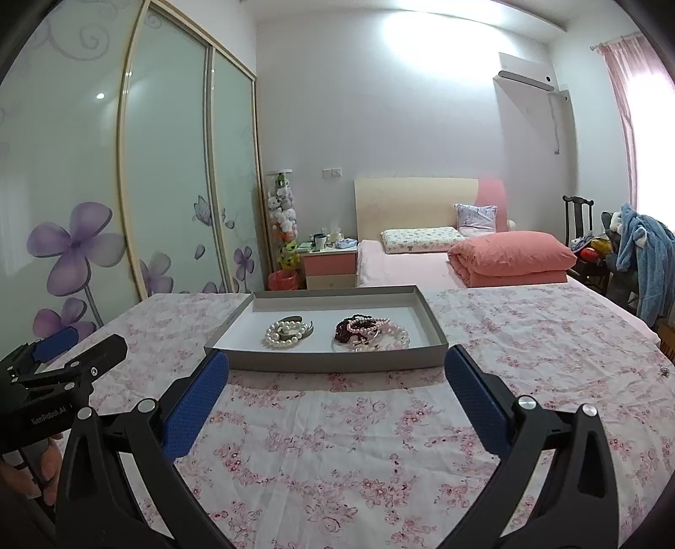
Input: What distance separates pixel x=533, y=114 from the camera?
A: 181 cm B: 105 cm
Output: A
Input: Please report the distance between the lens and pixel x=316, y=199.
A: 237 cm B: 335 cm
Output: A
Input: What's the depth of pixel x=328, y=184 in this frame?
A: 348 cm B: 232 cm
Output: B
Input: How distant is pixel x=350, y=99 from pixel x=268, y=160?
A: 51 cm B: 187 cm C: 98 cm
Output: C
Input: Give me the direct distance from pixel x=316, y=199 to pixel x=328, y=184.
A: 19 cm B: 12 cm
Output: A
